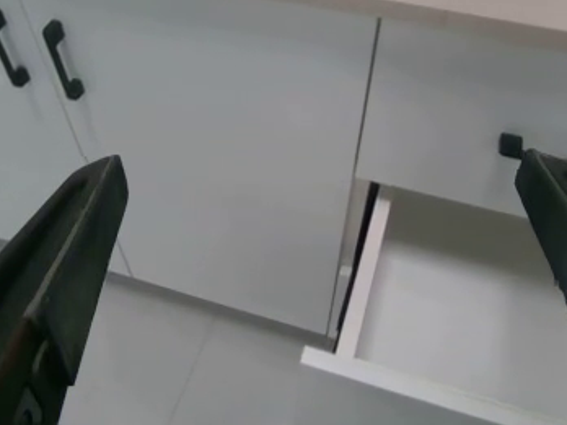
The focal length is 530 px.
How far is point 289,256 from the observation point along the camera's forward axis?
79.3 cm

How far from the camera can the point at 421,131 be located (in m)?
0.54

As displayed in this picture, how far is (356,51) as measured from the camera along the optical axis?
0.49m

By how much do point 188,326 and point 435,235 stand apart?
21.09 inches

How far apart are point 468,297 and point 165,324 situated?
602 millimetres

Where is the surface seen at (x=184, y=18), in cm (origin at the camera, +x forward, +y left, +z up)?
(51.2, 9.8, 18.9)

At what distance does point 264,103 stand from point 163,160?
194 mm

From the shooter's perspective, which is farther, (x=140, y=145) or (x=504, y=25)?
(x=140, y=145)

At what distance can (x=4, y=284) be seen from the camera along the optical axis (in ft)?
0.28

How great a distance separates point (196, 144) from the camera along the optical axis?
0.66 m

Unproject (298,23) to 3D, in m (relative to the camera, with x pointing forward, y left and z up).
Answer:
(0.482, -0.012, 0.173)

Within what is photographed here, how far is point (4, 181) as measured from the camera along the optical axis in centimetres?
86.4

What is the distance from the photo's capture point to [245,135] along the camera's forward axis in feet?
2.04

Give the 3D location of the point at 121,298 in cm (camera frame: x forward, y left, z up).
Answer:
(109.3, 33.5, -17.5)

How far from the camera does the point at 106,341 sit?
1.04 meters

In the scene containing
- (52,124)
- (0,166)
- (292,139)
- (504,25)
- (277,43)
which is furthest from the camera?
(0,166)

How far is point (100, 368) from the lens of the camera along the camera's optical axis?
1.01m

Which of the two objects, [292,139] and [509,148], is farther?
[292,139]

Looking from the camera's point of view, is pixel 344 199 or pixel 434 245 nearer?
pixel 344 199

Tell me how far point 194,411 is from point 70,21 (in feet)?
2.30

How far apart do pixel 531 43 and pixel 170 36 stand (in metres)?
0.34

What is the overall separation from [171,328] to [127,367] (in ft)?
0.35

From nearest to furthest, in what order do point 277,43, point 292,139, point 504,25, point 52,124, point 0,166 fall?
point 504,25 < point 277,43 < point 292,139 < point 52,124 < point 0,166
